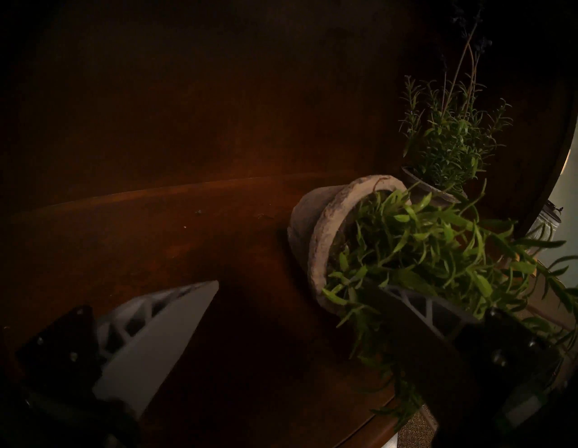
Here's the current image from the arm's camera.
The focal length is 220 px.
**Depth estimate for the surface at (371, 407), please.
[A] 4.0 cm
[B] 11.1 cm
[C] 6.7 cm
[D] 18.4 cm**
B

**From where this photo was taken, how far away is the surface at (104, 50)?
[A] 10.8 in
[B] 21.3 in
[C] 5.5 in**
C

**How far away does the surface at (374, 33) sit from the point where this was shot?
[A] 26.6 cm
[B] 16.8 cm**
A

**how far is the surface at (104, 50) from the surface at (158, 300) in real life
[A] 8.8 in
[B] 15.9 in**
A

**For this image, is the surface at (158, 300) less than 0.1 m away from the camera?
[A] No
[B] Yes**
B

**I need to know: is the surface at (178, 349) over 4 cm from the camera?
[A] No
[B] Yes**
B

